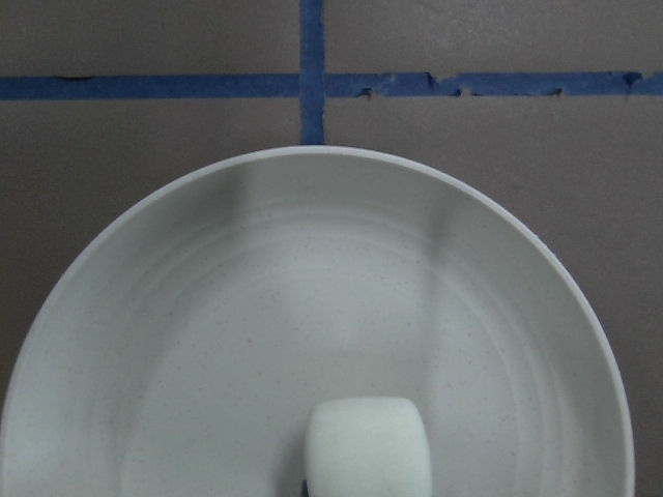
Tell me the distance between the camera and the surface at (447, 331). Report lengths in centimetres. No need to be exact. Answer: around 18 cm
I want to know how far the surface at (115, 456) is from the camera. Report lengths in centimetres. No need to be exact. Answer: around 17 cm
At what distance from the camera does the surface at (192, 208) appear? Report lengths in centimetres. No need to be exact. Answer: around 17 cm
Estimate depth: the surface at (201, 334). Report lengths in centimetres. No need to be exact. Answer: around 18 cm
